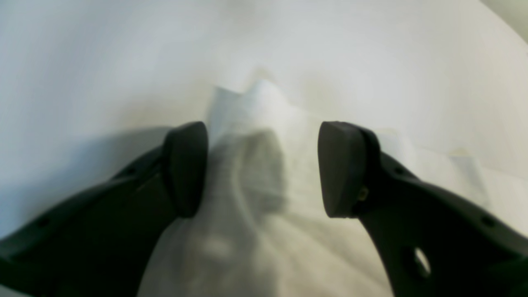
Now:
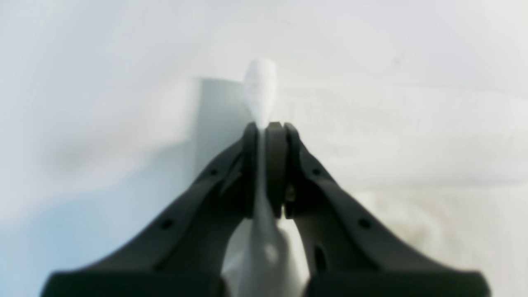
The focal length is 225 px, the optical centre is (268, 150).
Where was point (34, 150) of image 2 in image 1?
out of view
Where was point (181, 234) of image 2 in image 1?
on the gripper
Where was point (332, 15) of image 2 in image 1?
[309, 105]
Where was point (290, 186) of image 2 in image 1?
on the gripper
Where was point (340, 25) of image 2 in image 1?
[316, 115]
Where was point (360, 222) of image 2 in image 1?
on the gripper
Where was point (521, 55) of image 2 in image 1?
[469, 157]
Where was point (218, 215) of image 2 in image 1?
on the gripper
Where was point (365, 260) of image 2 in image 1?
on the gripper
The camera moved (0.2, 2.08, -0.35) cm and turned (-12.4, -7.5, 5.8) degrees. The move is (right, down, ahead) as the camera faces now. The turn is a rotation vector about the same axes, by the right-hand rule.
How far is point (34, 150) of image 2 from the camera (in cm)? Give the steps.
Match in image 1: out of view, so can't triangulate
Depth: about 11.1 cm
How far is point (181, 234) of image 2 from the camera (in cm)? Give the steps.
Match in image 1: it moves with the camera, so can't triangulate
Depth: about 5.8 cm
